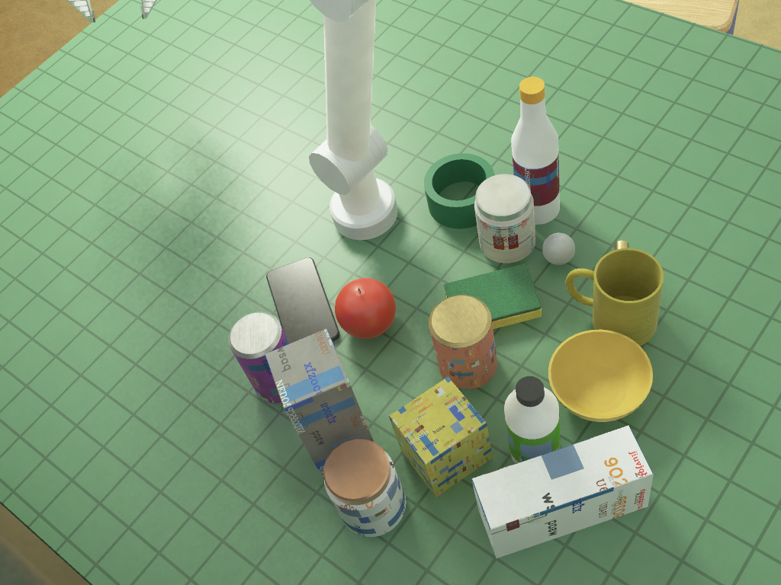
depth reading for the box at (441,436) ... 101.6 centimeters.
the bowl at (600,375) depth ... 112.7 centimeters.
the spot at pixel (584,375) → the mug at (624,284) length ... 13.1 centimeters.
